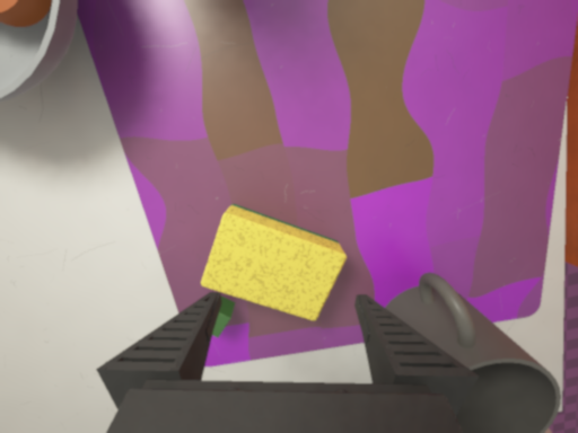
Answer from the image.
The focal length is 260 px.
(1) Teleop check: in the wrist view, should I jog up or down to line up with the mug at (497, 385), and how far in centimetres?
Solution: 12.2 down
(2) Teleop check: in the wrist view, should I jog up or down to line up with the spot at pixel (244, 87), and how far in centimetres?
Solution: 9.5 up
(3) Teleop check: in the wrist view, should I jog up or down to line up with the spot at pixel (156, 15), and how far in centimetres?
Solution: 13.9 up
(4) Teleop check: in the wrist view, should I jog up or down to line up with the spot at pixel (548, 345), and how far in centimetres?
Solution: 14.2 down
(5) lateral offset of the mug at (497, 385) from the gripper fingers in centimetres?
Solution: 17.1 right
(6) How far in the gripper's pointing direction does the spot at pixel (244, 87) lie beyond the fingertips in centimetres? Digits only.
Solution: 11.3
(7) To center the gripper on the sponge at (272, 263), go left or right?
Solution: left
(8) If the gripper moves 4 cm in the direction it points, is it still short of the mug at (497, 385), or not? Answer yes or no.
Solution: No.
